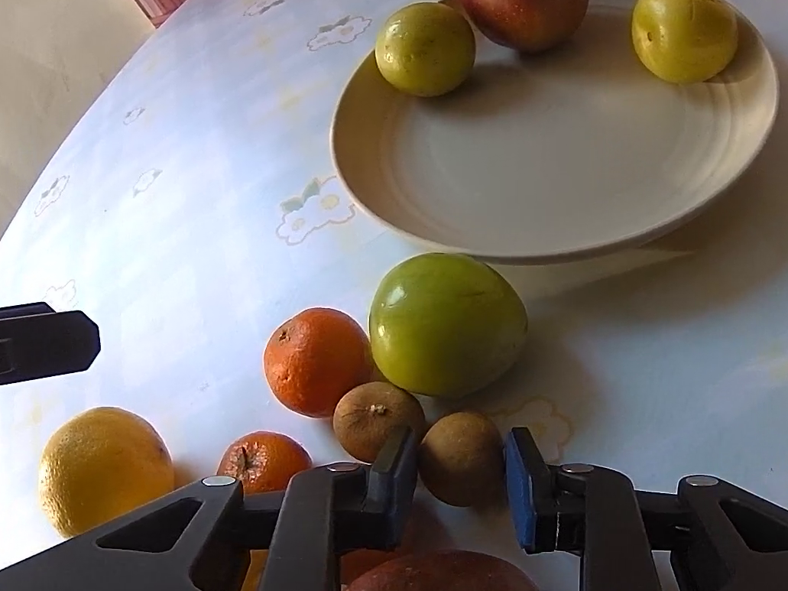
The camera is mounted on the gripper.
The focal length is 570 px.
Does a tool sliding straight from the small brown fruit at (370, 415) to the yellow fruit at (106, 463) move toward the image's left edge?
yes
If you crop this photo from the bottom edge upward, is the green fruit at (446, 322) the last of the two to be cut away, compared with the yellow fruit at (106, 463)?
yes
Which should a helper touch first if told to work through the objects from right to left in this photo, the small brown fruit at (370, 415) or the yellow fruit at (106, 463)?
the small brown fruit
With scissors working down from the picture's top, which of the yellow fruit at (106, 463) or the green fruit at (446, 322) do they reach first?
the green fruit
